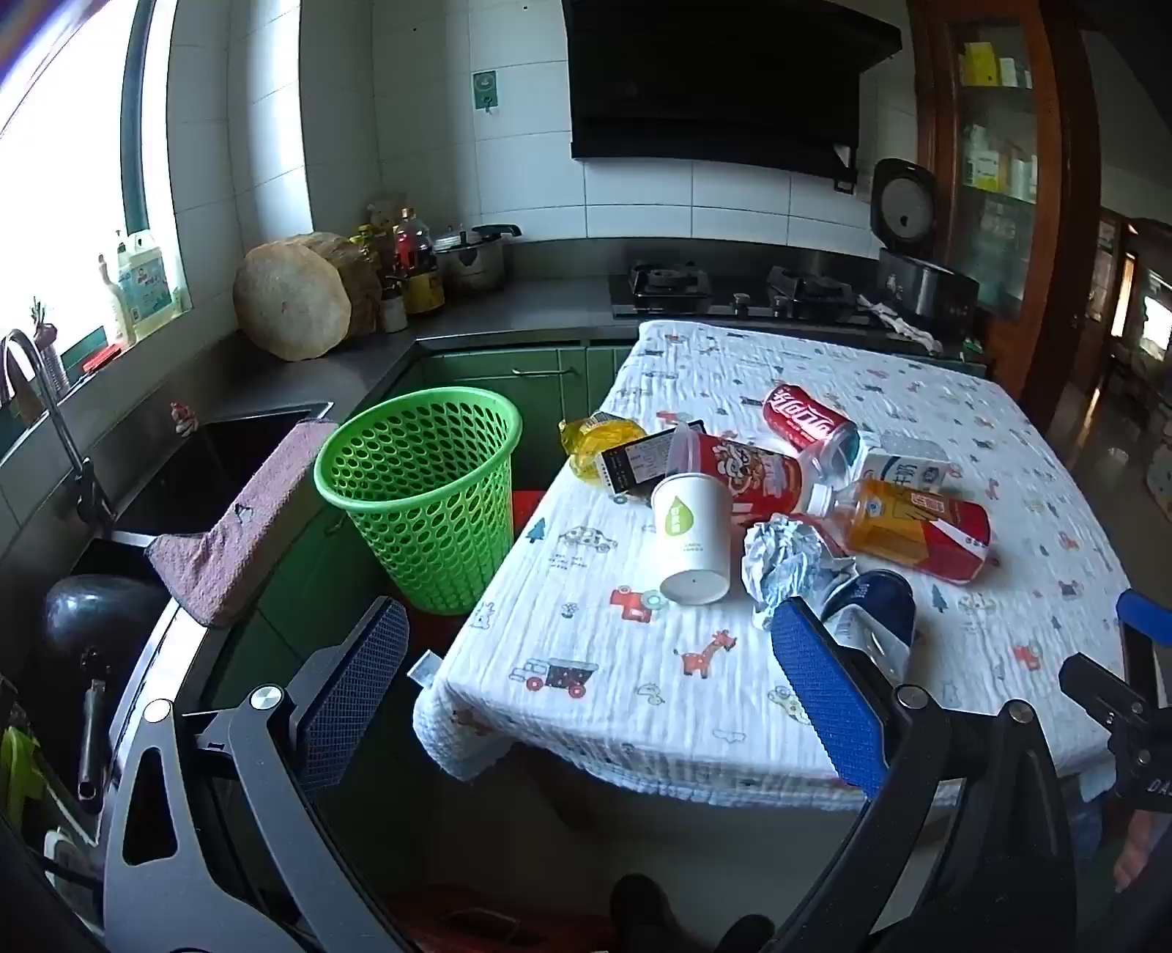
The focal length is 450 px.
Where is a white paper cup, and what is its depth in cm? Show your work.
Pixel: (694, 504)
Endpoints: (692, 473), (692, 605)
Apparent size = 605 − 473 = 132 px
Real size ≈ 10.2 cm
Distance = focal length × real size ÷ apparent size = 450 × 10.2 ÷ 132 = 34.8 cm
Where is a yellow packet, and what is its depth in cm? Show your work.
Pixel: (584, 438)
Endpoints: (569, 464), (616, 416)
Apparent size = √((616 − 569)² + (464 − 416)²) = 67 px
Real size ≈ 6.8 cm
Distance = focal length × real size ÷ apparent size = 450 × 6.8 ÷ 67 = 45.7 cm
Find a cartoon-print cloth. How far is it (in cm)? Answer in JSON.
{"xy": [571, 657], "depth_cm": 30.2}
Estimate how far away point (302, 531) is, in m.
0.507
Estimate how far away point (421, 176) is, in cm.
111.2
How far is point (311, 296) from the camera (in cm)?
79.2
